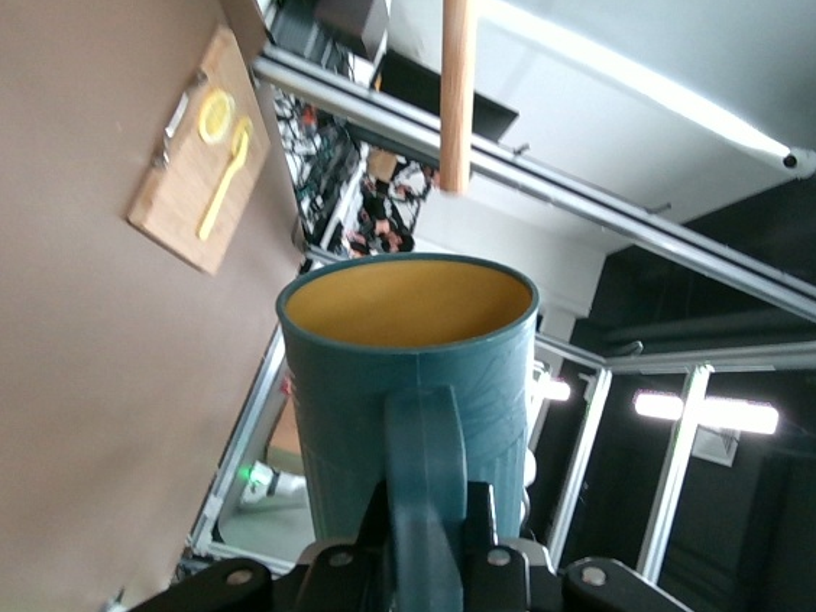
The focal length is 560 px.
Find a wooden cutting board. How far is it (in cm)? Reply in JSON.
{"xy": [178, 190], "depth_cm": 63.2}
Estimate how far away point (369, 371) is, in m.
0.141
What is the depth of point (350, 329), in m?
0.196
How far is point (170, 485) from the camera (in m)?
1.225
